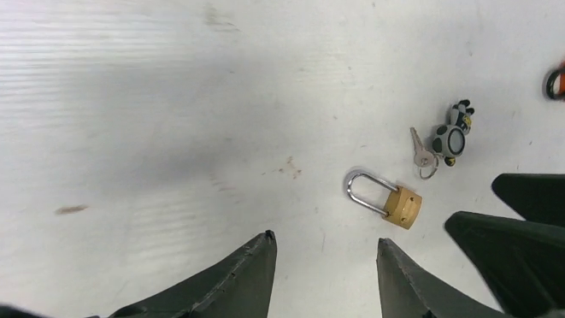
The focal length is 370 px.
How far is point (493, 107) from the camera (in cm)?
34.2
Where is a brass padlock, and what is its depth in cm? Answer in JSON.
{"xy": [401, 209], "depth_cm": 29.9}
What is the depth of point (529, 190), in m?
0.233
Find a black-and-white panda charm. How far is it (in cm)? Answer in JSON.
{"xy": [449, 141], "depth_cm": 29.5}
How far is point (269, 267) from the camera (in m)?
0.139
